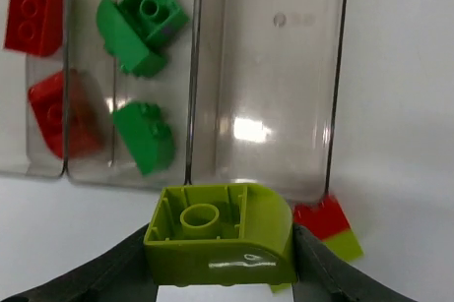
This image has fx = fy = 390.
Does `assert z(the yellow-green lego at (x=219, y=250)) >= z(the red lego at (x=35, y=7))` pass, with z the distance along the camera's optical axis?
no
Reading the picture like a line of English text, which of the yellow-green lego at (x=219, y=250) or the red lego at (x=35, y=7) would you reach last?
the yellow-green lego
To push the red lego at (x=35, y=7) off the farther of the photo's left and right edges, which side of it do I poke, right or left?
left
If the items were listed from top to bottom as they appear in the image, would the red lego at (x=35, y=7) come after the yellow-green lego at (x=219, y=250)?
no
